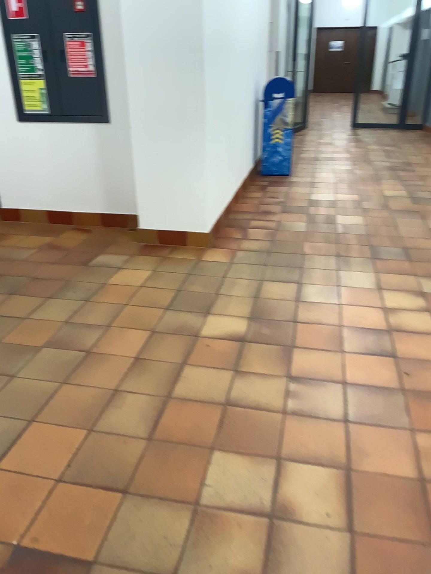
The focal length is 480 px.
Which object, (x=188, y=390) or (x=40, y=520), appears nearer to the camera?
(x=40, y=520)

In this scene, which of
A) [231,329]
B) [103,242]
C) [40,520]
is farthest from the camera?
[103,242]

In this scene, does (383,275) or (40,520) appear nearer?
(40,520)

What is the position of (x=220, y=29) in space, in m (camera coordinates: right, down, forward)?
(0.04, -1.75, 3.33)

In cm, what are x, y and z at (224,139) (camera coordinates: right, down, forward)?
(8, -112, 378)

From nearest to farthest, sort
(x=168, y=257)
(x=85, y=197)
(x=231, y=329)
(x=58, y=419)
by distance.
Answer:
(x=58, y=419)
(x=231, y=329)
(x=168, y=257)
(x=85, y=197)

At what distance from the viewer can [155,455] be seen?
177 centimetres

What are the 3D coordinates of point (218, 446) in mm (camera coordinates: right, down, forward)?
(12, 627, 1812)

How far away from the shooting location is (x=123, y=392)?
2.11 m

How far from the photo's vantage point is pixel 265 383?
216 cm

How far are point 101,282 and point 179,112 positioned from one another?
4.21 ft

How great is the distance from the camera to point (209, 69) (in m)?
3.20

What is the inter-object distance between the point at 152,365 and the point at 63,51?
8.69 ft

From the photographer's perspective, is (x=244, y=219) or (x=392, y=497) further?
(x=244, y=219)

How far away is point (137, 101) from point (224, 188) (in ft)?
3.51

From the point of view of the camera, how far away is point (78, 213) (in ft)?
13.7

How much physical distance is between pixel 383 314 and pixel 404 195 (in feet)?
8.80

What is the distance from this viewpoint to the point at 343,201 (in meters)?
4.77

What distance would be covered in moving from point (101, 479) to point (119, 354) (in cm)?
78

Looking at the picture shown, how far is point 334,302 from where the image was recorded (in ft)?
9.30

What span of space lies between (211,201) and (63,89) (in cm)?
147

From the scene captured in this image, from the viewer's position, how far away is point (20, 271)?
3.34m

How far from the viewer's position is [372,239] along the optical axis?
378 centimetres
